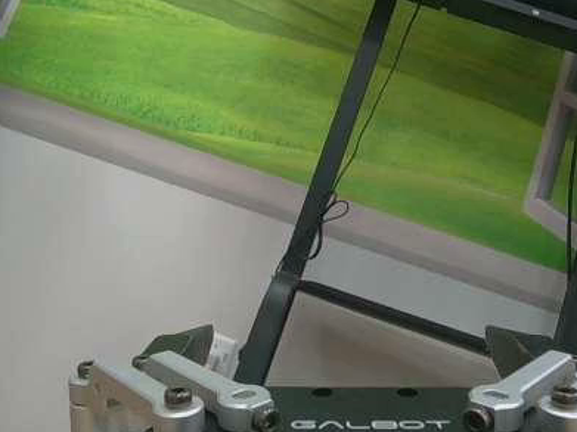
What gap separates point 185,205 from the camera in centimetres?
120.0

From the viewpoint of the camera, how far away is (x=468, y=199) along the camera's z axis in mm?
1187

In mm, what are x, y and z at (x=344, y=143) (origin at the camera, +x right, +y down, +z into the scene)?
(106, -136, 1078)

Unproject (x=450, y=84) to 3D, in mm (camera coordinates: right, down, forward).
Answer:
(350, -283, 1220)

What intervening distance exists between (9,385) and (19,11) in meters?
0.783

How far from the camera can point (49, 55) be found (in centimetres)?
124.9

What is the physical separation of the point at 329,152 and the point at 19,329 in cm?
70.7

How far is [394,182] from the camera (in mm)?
1195

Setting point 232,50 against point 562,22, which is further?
point 232,50

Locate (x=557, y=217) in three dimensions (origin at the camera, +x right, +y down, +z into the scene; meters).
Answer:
(0.565, 0.003, 1.180)

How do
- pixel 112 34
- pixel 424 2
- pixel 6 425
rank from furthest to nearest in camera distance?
pixel 112 34, pixel 6 425, pixel 424 2

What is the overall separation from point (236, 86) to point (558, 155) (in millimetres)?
702

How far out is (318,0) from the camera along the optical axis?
4.107 feet

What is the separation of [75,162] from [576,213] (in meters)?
1.047

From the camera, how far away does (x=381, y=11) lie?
1113mm

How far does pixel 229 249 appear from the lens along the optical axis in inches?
46.70

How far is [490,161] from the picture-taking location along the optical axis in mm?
1197

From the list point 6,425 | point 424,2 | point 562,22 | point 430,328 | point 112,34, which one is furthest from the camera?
point 112,34

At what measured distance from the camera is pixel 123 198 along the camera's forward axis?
3.955 feet

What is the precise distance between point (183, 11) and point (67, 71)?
279 millimetres

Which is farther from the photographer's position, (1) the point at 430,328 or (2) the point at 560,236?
(2) the point at 560,236

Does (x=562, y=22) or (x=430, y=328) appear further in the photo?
(x=562, y=22)

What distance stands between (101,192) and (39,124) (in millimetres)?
199
